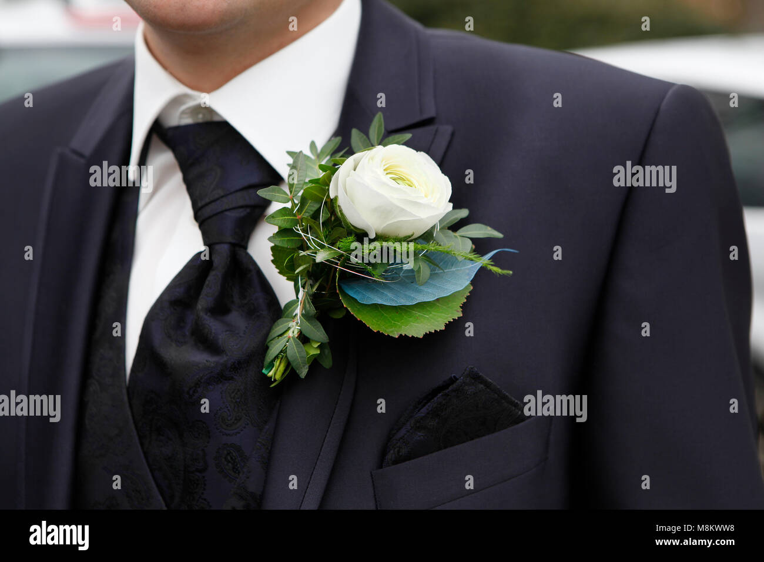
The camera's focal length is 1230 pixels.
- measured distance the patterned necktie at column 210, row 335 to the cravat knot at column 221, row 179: 84 millimeters
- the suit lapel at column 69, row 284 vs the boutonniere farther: the suit lapel
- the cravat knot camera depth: 627 millimeters
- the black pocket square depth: 585 millimeters
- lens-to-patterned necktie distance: 596 millimeters
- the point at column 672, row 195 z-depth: 597 millimeters
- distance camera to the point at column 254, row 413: 593 millimeters
